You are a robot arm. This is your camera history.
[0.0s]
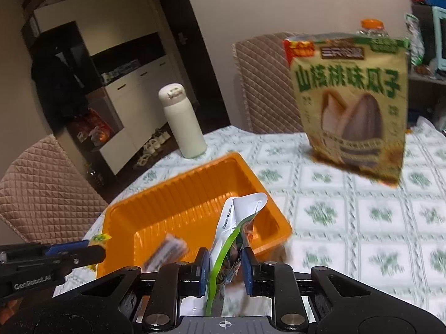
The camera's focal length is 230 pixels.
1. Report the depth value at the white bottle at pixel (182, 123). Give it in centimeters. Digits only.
51.0
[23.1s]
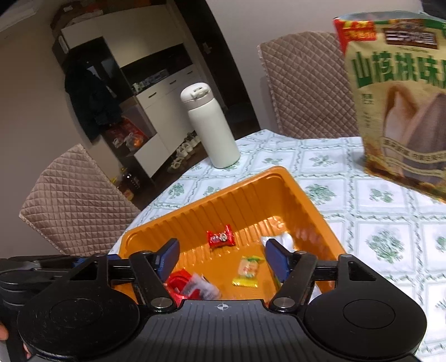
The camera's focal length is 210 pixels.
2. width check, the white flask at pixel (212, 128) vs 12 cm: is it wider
no
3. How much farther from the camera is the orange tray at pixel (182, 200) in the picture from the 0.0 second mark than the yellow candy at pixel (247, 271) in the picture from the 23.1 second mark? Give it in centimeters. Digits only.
17.7
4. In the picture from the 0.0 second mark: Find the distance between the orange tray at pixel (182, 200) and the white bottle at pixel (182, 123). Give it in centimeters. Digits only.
20.1
